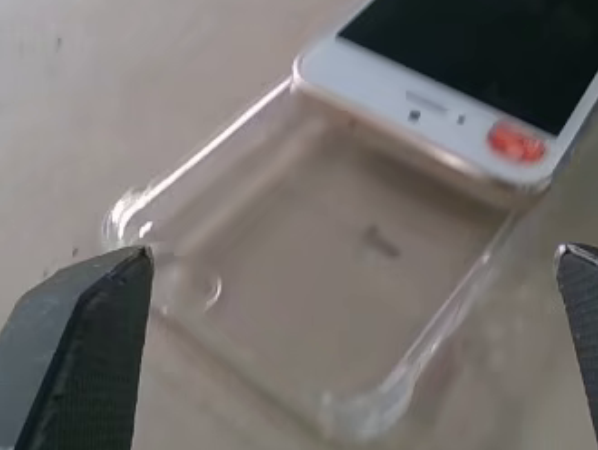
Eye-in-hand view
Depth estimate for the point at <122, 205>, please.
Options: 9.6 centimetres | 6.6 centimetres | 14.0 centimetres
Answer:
14.0 centimetres
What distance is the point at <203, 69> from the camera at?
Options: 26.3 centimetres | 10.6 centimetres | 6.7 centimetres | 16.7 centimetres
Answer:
16.7 centimetres
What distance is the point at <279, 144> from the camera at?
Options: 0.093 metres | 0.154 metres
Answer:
0.154 metres
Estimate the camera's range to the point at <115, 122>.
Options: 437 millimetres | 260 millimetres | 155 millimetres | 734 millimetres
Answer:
155 millimetres
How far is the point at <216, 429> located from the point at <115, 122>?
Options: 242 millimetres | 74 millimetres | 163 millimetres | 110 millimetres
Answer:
74 millimetres
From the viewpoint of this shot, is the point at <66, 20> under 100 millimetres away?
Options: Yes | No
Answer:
No
